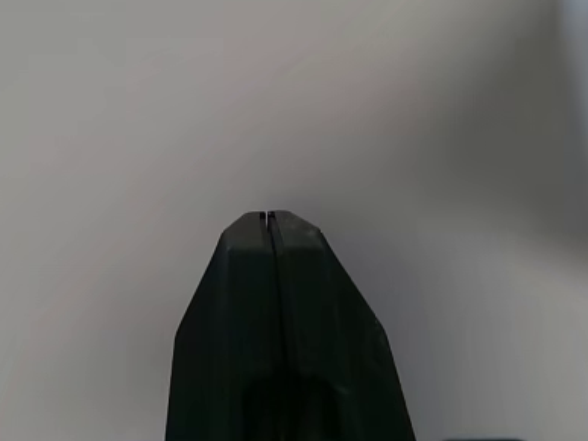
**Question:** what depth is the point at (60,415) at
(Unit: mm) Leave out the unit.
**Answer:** 155

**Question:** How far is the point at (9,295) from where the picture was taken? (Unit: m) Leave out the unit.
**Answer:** 0.167

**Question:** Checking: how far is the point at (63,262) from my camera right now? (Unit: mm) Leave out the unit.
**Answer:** 166

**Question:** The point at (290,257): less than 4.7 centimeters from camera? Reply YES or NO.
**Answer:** NO

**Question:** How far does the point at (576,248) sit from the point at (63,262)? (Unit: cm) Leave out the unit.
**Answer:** 13.0

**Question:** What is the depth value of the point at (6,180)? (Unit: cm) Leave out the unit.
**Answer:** 17.8

